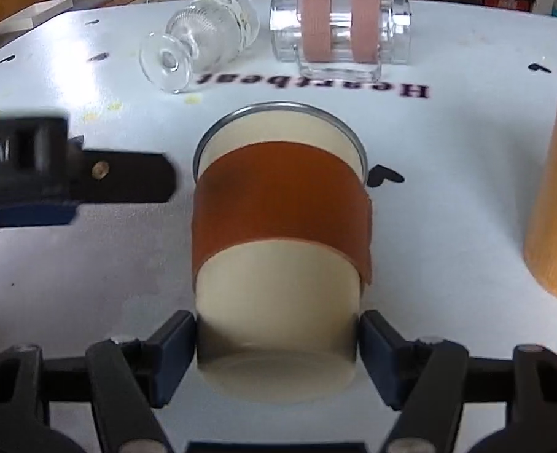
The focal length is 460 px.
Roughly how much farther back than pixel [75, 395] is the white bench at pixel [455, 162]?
19.5 centimeters
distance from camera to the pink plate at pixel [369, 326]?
not found
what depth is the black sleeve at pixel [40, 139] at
not in frame
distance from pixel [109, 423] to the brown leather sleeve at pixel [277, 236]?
7.0 centimeters
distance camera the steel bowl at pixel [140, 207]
not visible
